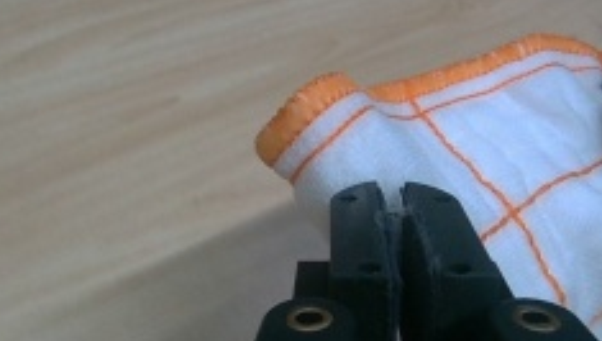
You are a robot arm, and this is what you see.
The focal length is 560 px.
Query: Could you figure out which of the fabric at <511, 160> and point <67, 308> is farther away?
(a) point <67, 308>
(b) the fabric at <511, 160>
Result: (a)
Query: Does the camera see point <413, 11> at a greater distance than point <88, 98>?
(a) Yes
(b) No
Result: (a)
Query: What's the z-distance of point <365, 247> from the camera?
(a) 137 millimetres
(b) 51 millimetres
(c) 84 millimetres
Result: (c)
